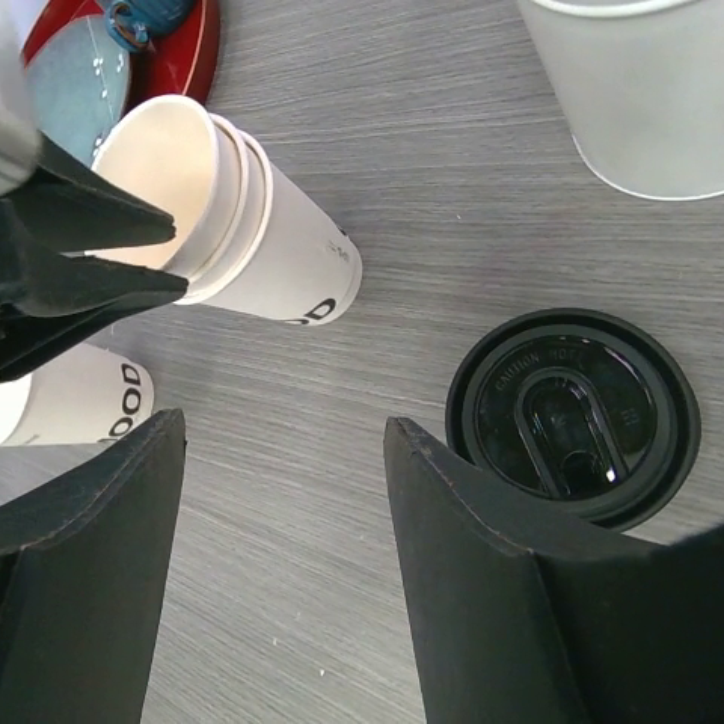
The jaws are nearer to one of the cup located at (89, 395) and the round black plastic lid located at (569, 403), namely the round black plastic lid.
